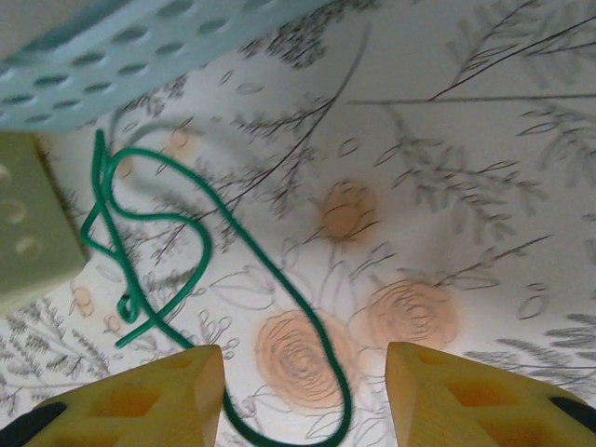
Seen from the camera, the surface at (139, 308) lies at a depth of 152mm.
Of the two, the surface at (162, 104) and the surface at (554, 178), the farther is the surface at (162, 104).
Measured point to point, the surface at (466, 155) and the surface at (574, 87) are 29mm apart.
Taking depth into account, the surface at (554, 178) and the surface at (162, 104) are 128mm apart.
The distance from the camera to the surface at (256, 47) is 117mm.
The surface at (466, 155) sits 102mm from the camera.
